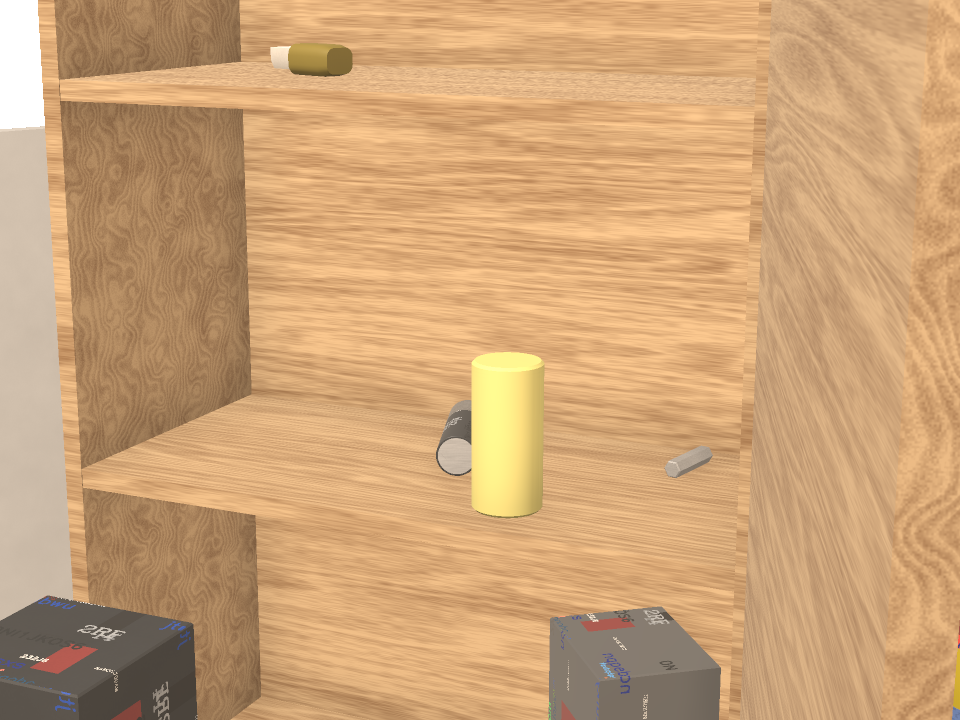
Straight-line distance, the plug at x=313, y=59 to the battery at x=456, y=441: 202 millimeters.
From where the picture was taken, the plug at x=313, y=59 is about 806 millimeters away.
A string stretched from the cylinder at x=507, y=434 to the surface at x=705, y=307 would measure 157 millimeters.
distance from the surface at x=453, y=666 to the surface at x=285, y=266 is roughly 254 millimeters
The surface at x=825, y=668 appears at a camera distance of 420 millimeters.
The distance from the camera to the battery at x=456, y=441 comes out to 817 millimeters.
Measured point to point, the surface at x=668, y=695 and the surface at x=825, y=668 are 377 millimeters apart.
From the lens, the cylinder at x=507, y=434 is about 749 millimeters away.
